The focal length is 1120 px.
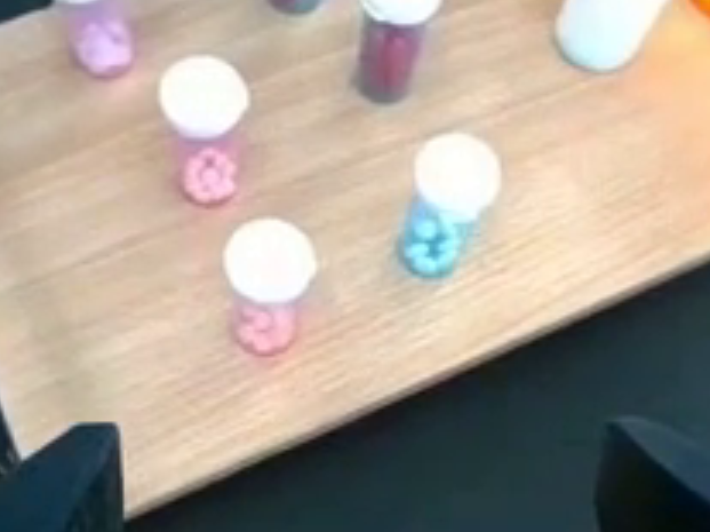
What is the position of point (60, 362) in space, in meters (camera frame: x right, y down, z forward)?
(-0.103, 0.033, 0.381)

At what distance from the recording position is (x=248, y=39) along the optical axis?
0.433 meters

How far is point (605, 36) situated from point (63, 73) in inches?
8.03

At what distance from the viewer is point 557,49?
1.457ft

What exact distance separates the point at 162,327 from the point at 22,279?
54mm

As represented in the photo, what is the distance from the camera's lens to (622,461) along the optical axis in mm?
101

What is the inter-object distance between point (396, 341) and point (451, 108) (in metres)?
0.096

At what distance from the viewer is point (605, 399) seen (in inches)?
17.33

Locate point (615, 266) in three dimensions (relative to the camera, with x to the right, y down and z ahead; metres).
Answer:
(0.094, 0.000, 0.414)

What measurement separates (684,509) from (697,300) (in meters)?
0.386

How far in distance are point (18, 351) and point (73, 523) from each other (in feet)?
1.027

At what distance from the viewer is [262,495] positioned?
415 mm

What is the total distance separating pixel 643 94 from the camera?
1.444 feet

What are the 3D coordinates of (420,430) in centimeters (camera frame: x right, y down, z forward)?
(2.4, 6.3, 42.9)

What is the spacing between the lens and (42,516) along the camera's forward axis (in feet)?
0.270

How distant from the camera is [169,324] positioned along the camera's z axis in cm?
39.0

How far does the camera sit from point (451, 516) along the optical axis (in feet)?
1.373
